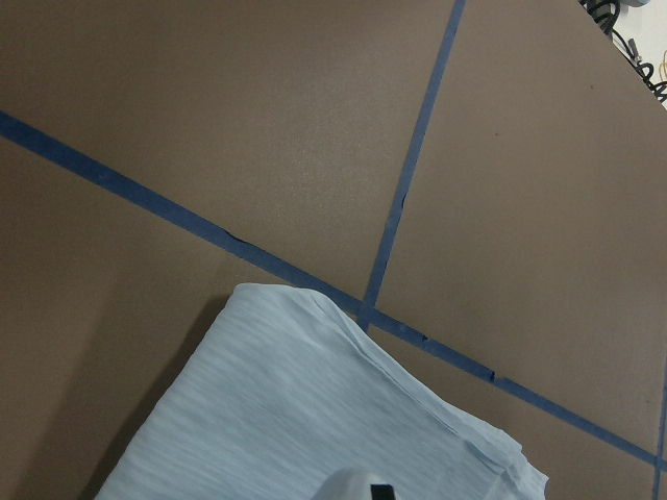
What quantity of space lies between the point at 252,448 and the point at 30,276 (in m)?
0.13

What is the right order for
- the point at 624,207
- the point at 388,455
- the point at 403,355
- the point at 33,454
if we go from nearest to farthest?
1. the point at 33,454
2. the point at 388,455
3. the point at 403,355
4. the point at 624,207

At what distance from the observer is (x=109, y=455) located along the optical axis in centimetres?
21.5

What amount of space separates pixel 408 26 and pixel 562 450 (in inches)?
13.83

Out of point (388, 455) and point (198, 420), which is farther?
point (388, 455)

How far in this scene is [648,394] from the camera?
1.565 ft

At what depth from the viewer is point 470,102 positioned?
14.96 inches

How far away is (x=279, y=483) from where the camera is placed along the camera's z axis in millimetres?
251

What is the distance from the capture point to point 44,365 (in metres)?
0.20

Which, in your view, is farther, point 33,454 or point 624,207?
point 624,207

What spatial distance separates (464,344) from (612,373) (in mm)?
197

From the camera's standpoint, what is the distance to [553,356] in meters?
0.40

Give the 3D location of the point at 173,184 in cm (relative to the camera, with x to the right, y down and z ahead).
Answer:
(-8.1, -3.4, 24.5)

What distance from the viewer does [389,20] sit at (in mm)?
341

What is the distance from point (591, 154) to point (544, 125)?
7.6cm

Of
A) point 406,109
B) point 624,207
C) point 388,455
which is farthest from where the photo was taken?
point 624,207

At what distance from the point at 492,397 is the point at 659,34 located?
843mm

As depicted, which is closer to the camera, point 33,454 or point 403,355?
point 33,454

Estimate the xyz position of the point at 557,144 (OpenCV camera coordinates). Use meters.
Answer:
(0.202, -0.099, 0.440)

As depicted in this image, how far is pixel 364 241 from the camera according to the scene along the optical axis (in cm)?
30.7

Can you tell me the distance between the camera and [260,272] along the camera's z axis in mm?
266

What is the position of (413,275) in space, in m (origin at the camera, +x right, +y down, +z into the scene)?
(0.053, 0.015, 0.326)

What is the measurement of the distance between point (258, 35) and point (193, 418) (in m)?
0.21
